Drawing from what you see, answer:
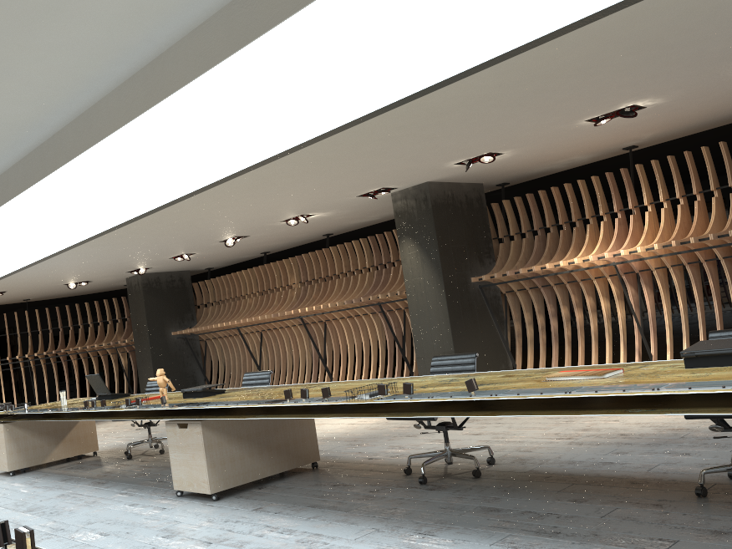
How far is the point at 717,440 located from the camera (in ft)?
17.5

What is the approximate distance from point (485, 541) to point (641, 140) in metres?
6.07

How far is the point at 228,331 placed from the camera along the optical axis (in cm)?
1425

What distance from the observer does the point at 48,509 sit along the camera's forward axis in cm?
636

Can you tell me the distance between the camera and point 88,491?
695 cm

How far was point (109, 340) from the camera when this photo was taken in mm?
15915

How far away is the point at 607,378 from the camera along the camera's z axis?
12.3 ft

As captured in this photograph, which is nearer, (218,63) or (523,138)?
(218,63)

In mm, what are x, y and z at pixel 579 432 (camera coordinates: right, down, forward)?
(1828, 1353, 6393)

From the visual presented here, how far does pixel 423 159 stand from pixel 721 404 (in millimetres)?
5010

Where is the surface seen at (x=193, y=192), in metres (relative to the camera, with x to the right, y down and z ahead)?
(-1.50, -0.71, 6.41)

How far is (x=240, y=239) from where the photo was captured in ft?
37.7

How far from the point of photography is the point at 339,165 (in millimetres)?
7385

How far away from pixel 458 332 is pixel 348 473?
3.34 m

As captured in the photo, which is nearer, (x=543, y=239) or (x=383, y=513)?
(x=383, y=513)

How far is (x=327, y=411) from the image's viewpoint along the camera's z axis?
4825 millimetres

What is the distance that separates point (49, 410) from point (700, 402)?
6907mm

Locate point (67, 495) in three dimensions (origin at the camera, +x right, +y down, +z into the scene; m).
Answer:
(-2.81, 2.08, 6.89)

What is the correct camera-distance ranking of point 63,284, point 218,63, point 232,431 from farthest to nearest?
point 63,284
point 232,431
point 218,63

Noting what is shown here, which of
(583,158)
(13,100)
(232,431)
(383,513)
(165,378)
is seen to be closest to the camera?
(13,100)

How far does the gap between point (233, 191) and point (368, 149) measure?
1.77m

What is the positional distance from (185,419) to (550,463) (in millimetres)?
2766
